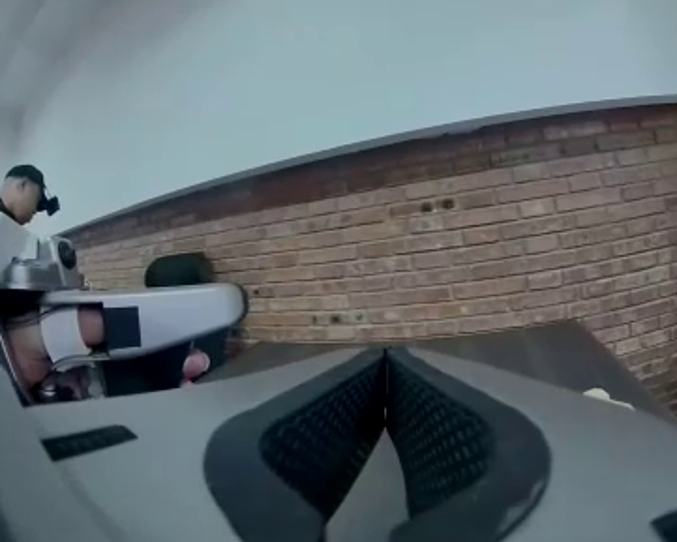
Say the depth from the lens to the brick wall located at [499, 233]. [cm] Approx. 77.1 centimeters
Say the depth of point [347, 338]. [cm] Approx. 104.0 centimeters
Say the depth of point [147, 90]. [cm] Approx. 108.7 centimeters
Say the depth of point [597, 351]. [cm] Approx. 53.4 centimeters
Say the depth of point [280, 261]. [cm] Approx. 109.3 centimeters
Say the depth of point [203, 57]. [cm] Approx. 92.6 centimeters
